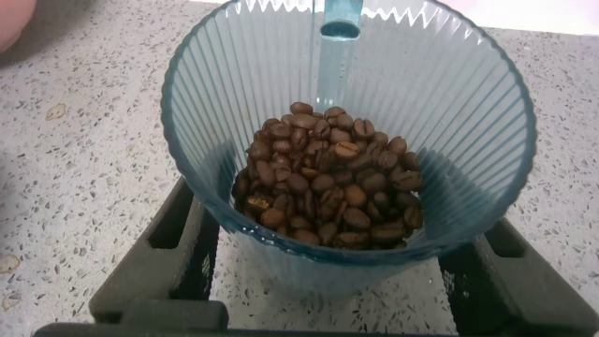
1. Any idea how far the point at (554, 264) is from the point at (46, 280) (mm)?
My estimate is 260 mm.
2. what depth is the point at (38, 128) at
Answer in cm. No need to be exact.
The depth is 20 cm.
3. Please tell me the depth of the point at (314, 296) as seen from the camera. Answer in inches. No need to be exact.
Depth: 6 in.
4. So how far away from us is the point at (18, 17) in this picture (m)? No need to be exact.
0.22 m, roughly.
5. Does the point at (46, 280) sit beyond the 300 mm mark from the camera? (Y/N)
N
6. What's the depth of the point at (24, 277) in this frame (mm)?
Roughly 149 mm from the viewpoint.
